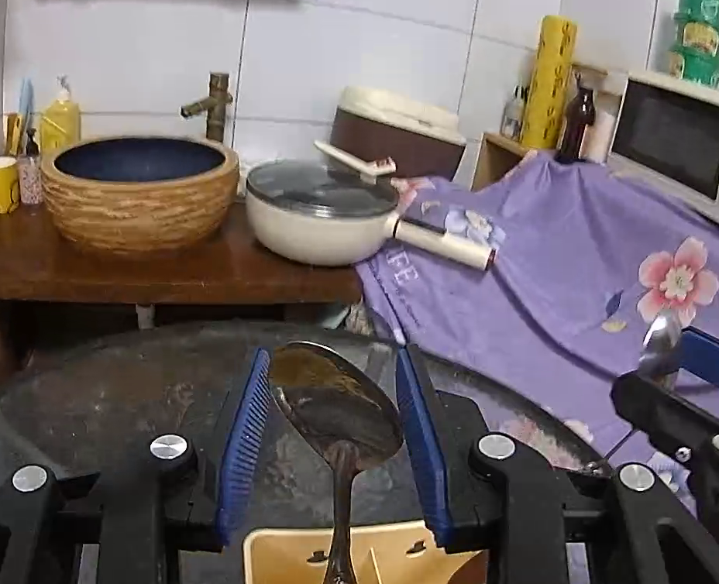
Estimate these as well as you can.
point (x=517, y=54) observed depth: 117.8 centimeters
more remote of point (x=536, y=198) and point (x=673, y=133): point (x=536, y=198)
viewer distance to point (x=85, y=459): 39.7 centimeters
